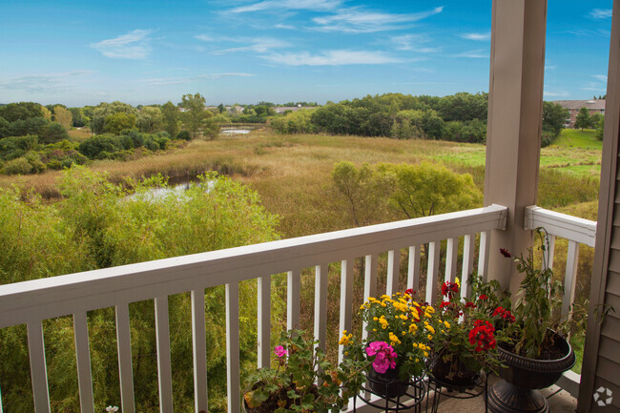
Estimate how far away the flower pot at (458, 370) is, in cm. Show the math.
Edges: (433, 363), (476, 384)
Actual span ≈ 18.1 cm
Apparent span = √((476 - 433)² + (384 - 363)²) = 48 px
Focal length ≈ 440 px
Distance = focal length × actual span / apparent span = 440 × 18.1 / 48 = 165.9 cm
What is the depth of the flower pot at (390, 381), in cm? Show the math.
Edges: (367, 383), (408, 383)
Actual span ≈ 14.2 cm
Apparent span = 408 - 367 = 41 px
Distance = focal length × actual span / apparent span = 440 × 14.2 / 41 = 152.4 cm
